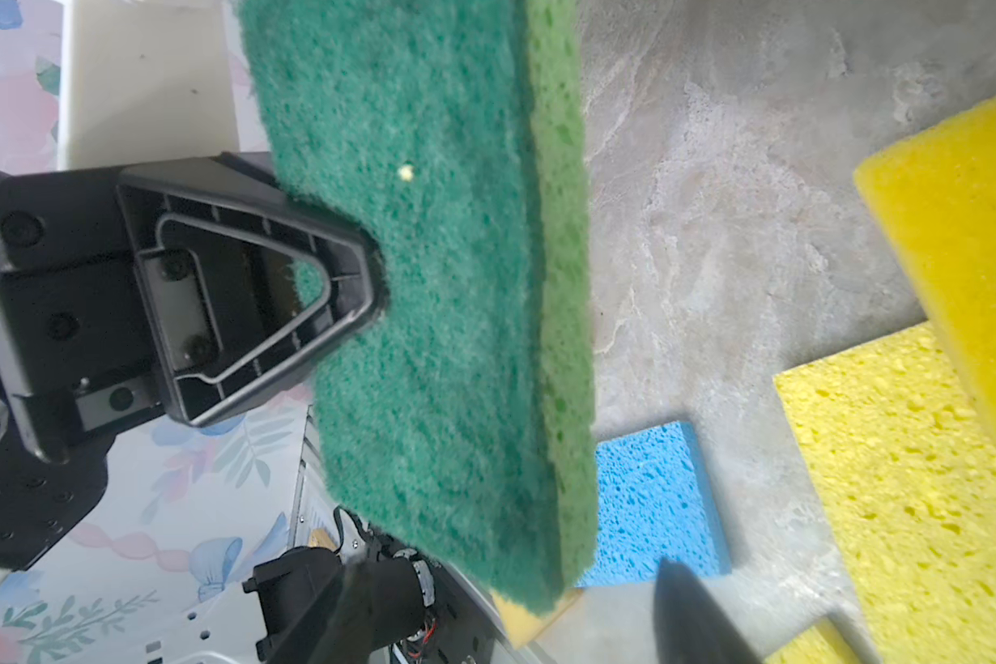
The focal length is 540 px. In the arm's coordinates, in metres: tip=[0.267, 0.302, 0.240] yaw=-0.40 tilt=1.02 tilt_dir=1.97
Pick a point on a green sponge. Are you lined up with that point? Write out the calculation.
Green sponge: at (409, 48)
Going straight down, the gripper lands at: (546, 580)
Error right in the picture ≈ 0.004 m
Error up in the picture ≈ 0.085 m
Picture right, in the arm's axes = (cos(yaw), sin(yaw)) = (cos(-0.40), sin(-0.40)) = (0.921, -0.389)
Picture up, in the arm's axes = (-sin(yaw), cos(yaw)) = (0.389, 0.921)
Move = error right × picture right + error up × picture up = 0.004 × (0.921, -0.389) + 0.085 × (0.389, 0.921) = (0.037, 0.077) m
New position = tip + move = (0.267, 0.302) + (0.037, 0.077) = (0.304, 0.379) m
Length of the move = √(0.037² + 0.077²) = 0.085 m
Lined up (within 0.02 m)? 0.085 ≥ 0.02, so no
